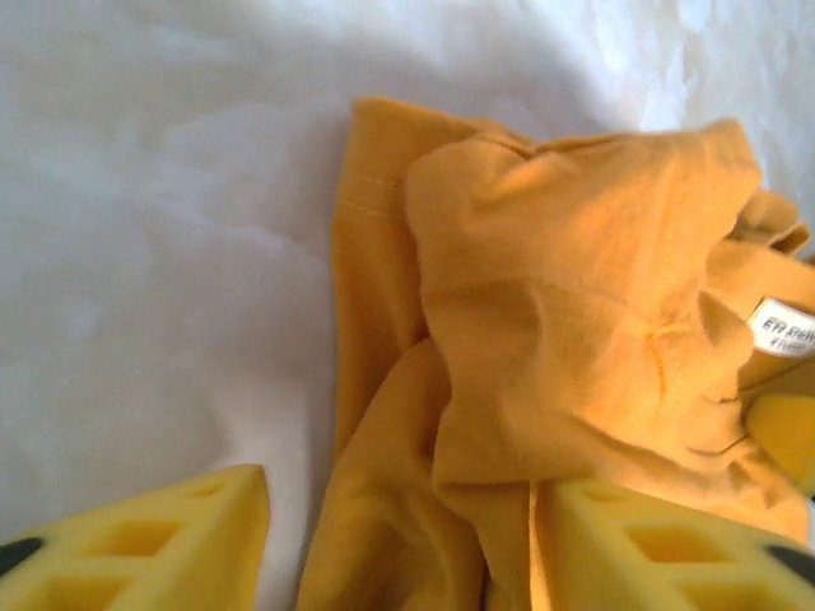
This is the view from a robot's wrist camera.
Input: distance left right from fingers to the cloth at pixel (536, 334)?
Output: 0.02 m to the right, roughly.
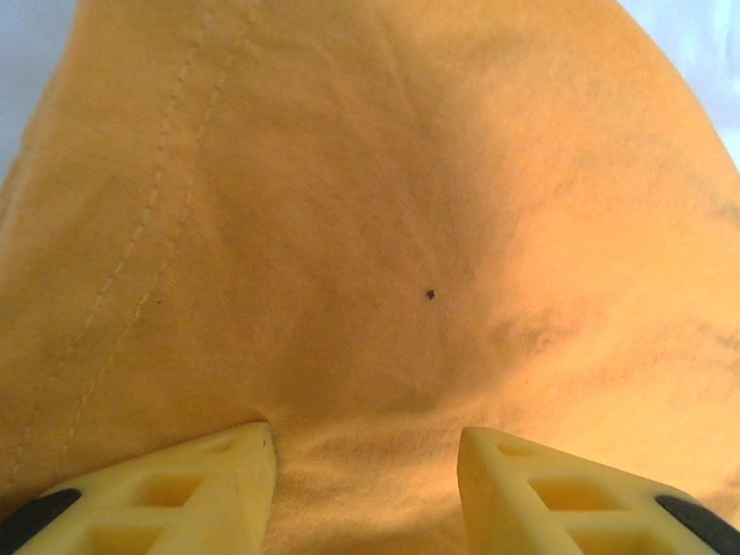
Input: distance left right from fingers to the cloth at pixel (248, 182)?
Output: 0.02 m to the left, roughly.
